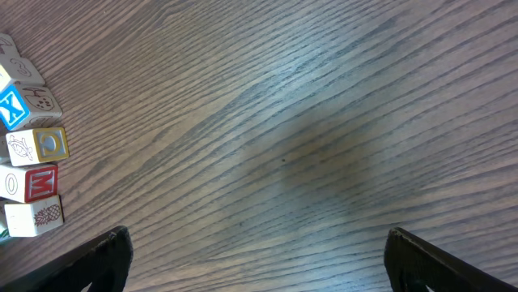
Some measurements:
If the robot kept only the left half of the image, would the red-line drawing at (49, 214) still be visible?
yes
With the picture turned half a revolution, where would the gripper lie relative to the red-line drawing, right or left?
left
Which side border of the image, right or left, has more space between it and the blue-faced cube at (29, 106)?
right
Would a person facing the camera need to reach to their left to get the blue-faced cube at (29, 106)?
no
